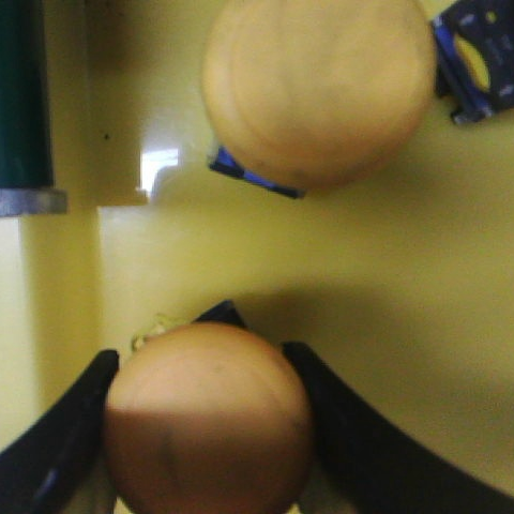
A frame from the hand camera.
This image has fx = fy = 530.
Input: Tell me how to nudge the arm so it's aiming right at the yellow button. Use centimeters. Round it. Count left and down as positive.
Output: -6, -7
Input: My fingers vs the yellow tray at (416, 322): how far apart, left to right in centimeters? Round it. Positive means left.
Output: -6
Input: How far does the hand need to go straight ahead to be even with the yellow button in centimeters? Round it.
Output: 3
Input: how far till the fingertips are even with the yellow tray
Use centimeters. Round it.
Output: 5
